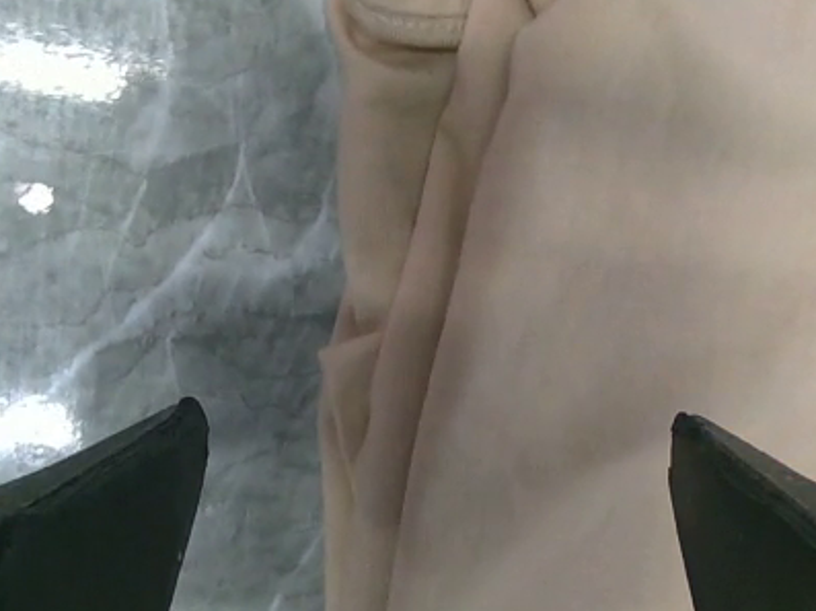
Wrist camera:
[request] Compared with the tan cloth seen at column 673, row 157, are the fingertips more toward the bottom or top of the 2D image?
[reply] bottom
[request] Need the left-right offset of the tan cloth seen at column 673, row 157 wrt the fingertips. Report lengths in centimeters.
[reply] 4.9 right
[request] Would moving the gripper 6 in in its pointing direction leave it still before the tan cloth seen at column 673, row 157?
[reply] no
